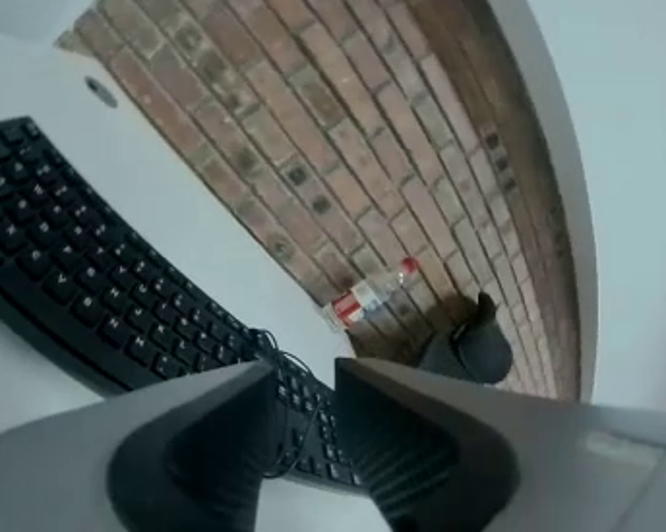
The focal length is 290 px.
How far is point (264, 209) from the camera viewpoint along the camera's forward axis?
23.79 inches

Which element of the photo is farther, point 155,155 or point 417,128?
point 417,128

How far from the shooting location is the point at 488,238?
813 mm

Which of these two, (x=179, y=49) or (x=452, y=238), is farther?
(x=452, y=238)

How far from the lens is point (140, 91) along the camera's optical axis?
1.405 feet

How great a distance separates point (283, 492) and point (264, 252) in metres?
0.478

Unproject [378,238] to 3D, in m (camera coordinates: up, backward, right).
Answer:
(0.065, -0.713, 0.112)

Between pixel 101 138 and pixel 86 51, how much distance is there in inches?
12.45

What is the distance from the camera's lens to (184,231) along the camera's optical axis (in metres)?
0.370

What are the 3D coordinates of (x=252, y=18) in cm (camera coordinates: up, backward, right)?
(47.1, -42.3, -14.3)

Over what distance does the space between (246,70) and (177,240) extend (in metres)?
0.372

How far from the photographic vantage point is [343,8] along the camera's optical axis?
454 mm

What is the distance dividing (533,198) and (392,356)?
2.131 ft

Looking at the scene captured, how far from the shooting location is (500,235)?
2.690ft

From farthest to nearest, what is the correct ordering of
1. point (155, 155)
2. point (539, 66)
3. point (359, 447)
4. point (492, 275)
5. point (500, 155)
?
point (492, 275), point (500, 155), point (539, 66), point (155, 155), point (359, 447)

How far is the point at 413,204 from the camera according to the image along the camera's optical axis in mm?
695

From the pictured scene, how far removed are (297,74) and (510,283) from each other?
0.904 m

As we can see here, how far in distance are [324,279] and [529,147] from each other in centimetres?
67.9

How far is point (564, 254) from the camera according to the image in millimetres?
955

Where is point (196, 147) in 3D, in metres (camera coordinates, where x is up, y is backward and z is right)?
(0.233, -0.509, -0.270)

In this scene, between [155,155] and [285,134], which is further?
[285,134]

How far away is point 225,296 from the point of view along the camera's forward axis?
37.1 centimetres

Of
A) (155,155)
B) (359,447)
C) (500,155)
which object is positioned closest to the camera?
(359,447)
